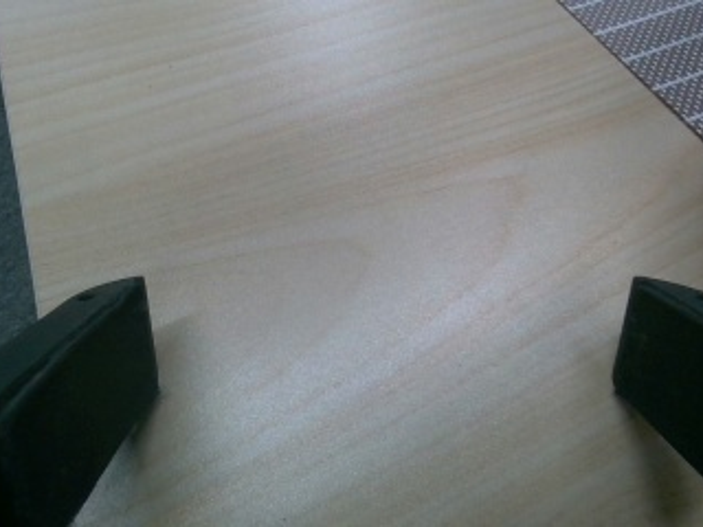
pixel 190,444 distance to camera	3.5 inches
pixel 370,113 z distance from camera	5.1 inches
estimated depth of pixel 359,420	3.7 inches
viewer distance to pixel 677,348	2.8 inches
